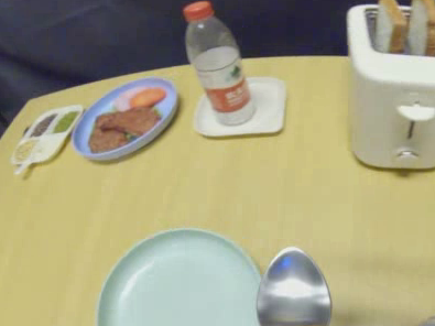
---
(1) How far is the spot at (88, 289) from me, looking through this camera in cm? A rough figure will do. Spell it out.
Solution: Forty-two centimetres
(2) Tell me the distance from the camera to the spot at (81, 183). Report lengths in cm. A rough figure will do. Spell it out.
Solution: Fifty-six centimetres
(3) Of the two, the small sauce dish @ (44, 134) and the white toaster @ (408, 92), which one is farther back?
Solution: The small sauce dish
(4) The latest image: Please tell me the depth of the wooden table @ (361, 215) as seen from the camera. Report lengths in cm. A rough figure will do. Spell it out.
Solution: Thirty-eight centimetres
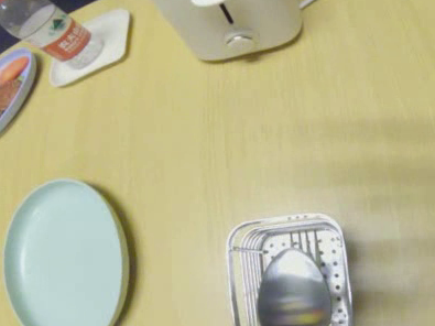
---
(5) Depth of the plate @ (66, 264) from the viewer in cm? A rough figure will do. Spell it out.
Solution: Thirty-eight centimetres
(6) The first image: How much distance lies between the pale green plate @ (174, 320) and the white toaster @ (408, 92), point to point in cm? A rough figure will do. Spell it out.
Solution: Thirty-seven centimetres
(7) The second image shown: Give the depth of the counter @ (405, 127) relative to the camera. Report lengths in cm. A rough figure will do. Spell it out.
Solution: Thirty-two centimetres
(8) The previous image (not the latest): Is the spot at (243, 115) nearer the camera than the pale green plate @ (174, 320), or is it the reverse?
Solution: The pale green plate @ (174, 320)
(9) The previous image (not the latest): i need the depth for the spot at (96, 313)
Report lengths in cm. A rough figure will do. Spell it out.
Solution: Thirty-six centimetres
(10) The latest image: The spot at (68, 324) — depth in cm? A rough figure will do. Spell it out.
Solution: Thirty-five centimetres
